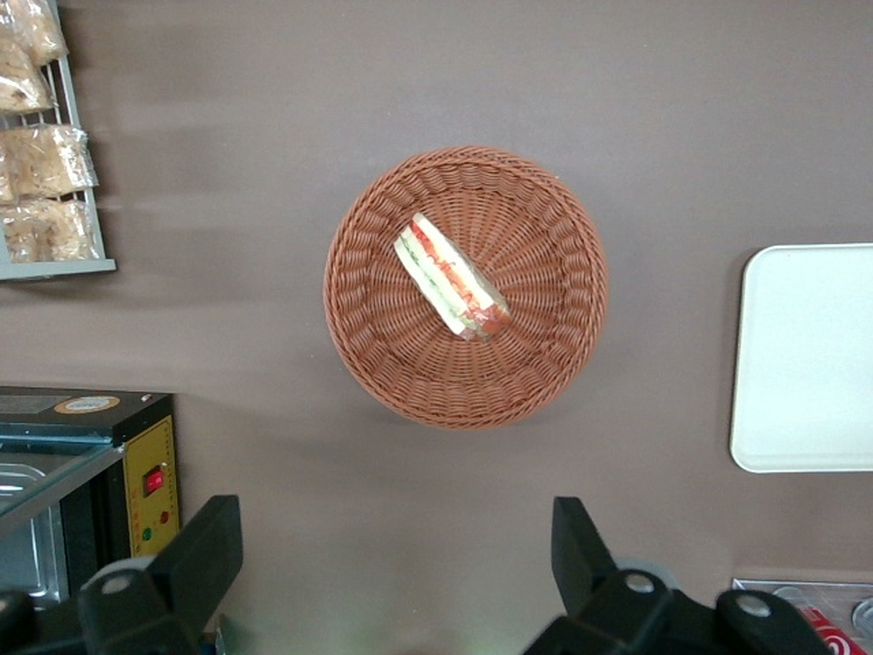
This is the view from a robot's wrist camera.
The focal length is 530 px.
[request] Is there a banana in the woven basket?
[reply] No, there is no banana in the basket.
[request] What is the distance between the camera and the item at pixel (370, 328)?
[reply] Approximately 59.5 cm.
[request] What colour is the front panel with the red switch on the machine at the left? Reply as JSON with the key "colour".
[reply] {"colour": "yellow"}
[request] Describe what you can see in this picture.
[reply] A wrapped sandwich lies in a round woven basket on a grey-brown surface, with plastic-wrapped bread on a rack, a black and yellow appliance, a pale tray and black gripper parts around the edges.
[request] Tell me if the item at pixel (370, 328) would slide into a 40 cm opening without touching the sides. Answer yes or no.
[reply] yes
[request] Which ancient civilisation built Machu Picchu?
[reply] The Inca
